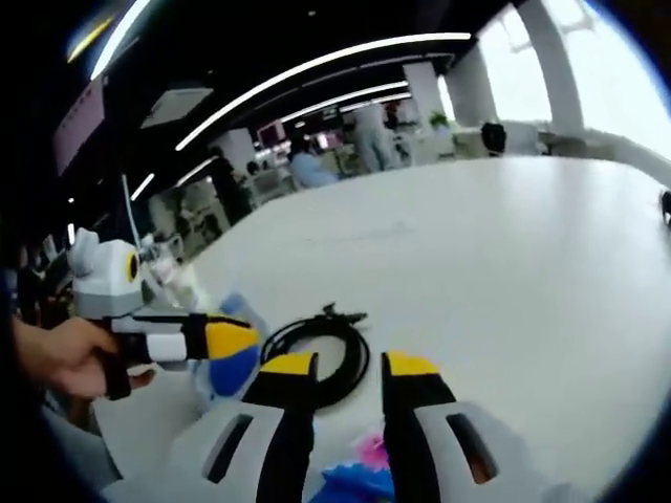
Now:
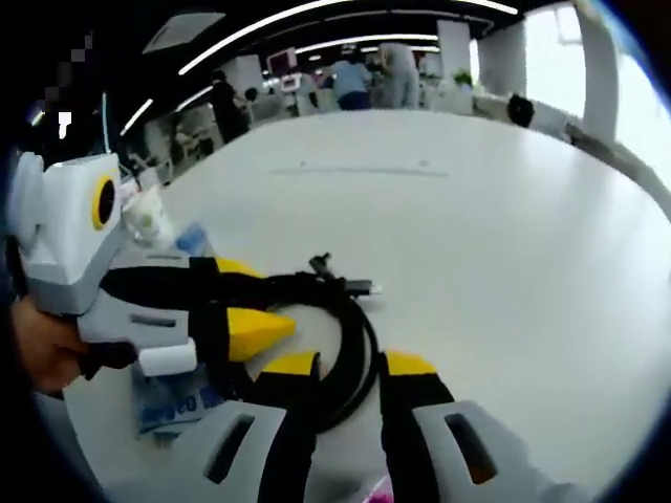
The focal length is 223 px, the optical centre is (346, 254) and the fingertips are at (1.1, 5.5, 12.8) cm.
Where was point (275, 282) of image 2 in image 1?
[301, 324]
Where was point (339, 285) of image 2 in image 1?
[341, 318]
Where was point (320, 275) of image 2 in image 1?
[328, 315]
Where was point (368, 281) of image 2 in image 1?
[364, 313]
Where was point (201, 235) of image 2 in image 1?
[242, 302]
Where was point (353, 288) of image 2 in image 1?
[349, 317]
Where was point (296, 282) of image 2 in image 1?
[314, 322]
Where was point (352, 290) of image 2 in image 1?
[349, 318]
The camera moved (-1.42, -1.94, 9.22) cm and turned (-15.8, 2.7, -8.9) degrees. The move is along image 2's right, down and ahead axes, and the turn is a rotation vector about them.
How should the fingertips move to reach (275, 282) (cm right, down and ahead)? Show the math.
In image 1: (301, 324)
Lens distortion: too large to triangulate
Depth ≈ 15.6 cm
Right of the camera ≈ -5.2 cm
Down from the camera ≈ 2.0 cm
From the fingertips = (right, down, depth) - fingertips = (-5.2, 2.0, 15.6) - (1.1, 5.5, 12.8) = (-6.3, -3.5, 2.8) cm
Between the fingers? no
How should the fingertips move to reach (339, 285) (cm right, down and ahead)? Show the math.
In image 1: (341, 318)
Lens distortion: too large to triangulate
Depth ≈ 14.3 cm
Right of the camera = (x - centre x) * depth / focal length = (339 - 346) * 14.3 / 223 = -0.4 cm
Down from the camera = (y - centre y) * depth / focal length = (285 - 254) * 14.3 / 223 = 2.0 cm
From the fingertips = (right, down, depth) - fingertips = (-0.4, 2.0, 14.3) - (1.1, 5.5, 12.8) = (-1.5, -3.5, 1.5) cm
Between the fingers? no
